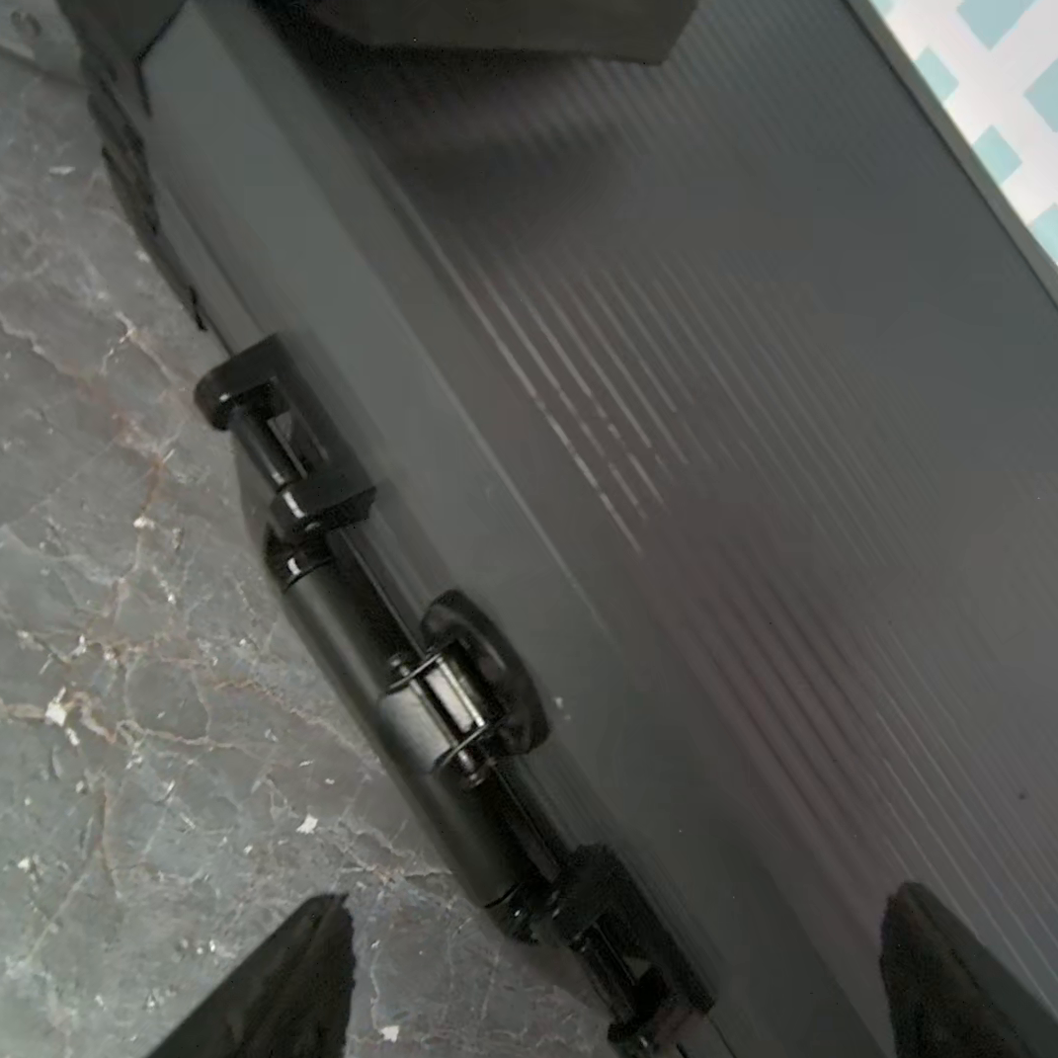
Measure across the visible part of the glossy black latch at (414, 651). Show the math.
Actual size ≈ 15.6 cm
Opposite edges: (228, 359), (666, 1048)
Size in the image = √((666 − 228)² + (1048 − 359)²) = 816 px
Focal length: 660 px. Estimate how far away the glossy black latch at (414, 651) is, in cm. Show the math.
Depth = focal length × actual size ÷ size in the image = 660 × 15.6 ÷ 816 = 12.6 cm
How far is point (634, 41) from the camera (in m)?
0.14
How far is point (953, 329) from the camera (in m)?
0.18
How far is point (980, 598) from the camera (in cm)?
15.6
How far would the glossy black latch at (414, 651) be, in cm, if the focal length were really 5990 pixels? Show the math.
Depth = focal length × actual size ÷ size in the image = 5990 × 15.6 ÷ 816 = 114.5 cm
